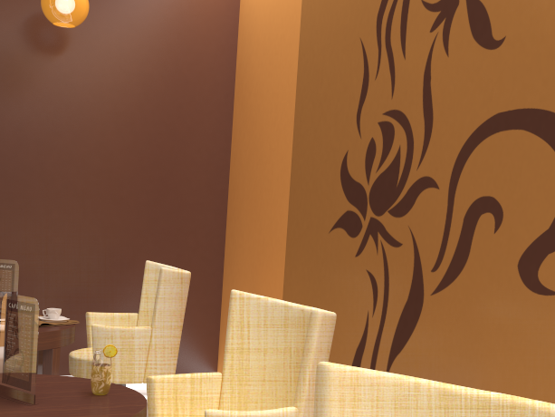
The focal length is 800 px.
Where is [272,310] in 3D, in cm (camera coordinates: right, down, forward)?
(-2, 42, 326)

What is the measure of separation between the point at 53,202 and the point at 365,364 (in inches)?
123

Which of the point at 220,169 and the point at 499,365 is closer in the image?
the point at 499,365

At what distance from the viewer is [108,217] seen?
6052mm

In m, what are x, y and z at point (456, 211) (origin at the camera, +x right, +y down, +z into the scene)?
(0.67, 0.01, 2.97)

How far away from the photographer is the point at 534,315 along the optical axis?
2462mm

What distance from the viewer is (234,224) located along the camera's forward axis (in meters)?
6.08

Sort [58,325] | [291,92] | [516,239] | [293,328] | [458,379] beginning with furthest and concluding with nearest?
1. [291,92]
2. [58,325]
3. [293,328]
4. [458,379]
5. [516,239]

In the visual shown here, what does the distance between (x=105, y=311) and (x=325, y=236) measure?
2431 mm

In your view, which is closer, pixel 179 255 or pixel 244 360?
pixel 244 360

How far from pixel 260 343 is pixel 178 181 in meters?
3.13

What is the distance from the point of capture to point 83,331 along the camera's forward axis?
599 cm

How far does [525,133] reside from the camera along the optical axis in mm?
2595

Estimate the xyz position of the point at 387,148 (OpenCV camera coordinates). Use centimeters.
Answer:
(49, -27, 361)

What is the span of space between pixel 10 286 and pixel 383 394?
129 inches

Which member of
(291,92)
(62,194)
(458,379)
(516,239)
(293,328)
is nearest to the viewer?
(516,239)

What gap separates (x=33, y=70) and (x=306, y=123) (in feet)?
7.48

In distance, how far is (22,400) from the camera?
259cm

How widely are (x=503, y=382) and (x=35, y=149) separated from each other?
13.9ft

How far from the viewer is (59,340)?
4.24m

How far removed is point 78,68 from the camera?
5.99 metres

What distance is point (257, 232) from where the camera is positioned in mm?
5492

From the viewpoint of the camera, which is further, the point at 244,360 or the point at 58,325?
the point at 58,325
